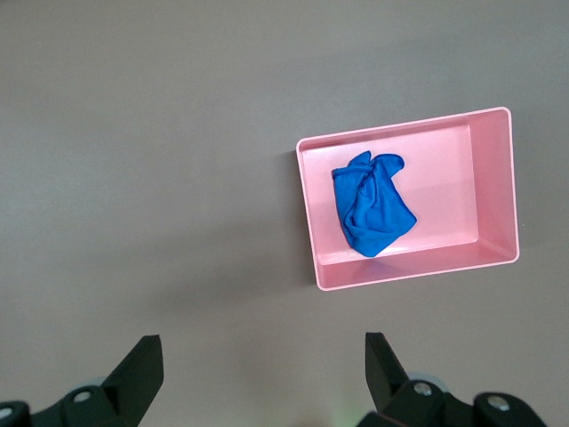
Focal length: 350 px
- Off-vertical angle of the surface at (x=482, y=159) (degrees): 6°
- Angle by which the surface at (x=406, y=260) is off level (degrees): 85°
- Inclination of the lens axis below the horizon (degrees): 81°
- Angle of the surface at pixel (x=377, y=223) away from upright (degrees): 83°
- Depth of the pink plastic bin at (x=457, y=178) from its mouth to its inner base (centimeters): 9 centimetres
